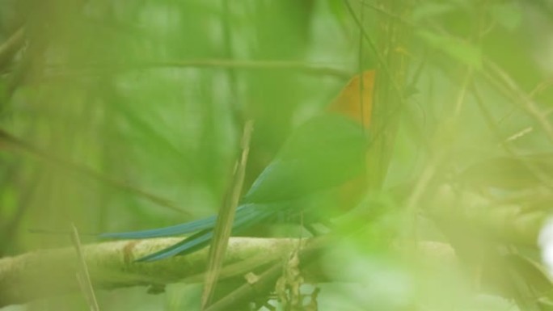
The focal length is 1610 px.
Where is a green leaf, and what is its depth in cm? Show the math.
Pixel: (453, 48)
Opposite edges: (418, 31), (481, 60)
Size in pixels = √((481 − 418)² + (60 − 31)²) = 69 px
Actual size ≈ 7.0 cm
Distance = focal length × actual size / size in pixels = 1610 × 7.0 / 69 = 163.3 cm
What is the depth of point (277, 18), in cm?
169.2
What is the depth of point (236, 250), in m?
1.94
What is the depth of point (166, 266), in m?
1.97
